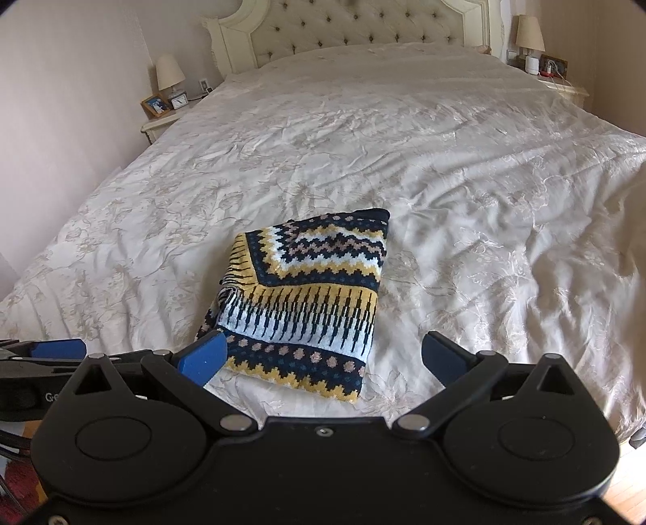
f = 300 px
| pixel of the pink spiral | Can't see any pink spiral. |
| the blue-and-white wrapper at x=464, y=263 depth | Can't see any blue-and-white wrapper. |
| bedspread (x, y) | x=484, y=181 |
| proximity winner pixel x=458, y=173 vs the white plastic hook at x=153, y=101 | Not in frame. |
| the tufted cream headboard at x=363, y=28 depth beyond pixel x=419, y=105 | 489mm. |
